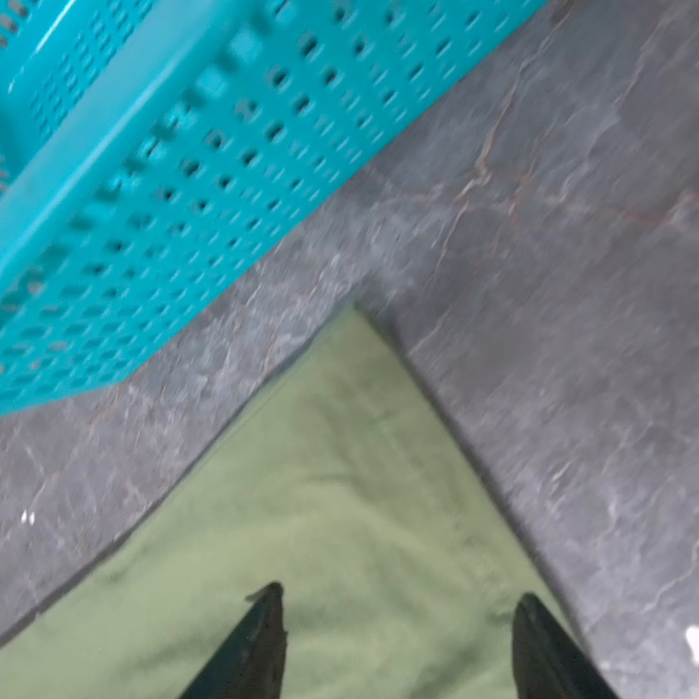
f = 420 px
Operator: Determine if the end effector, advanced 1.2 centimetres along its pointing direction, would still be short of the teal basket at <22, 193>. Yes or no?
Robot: Yes.
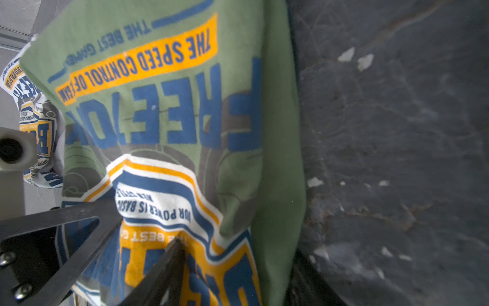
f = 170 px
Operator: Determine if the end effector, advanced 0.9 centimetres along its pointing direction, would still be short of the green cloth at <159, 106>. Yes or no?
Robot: Yes.
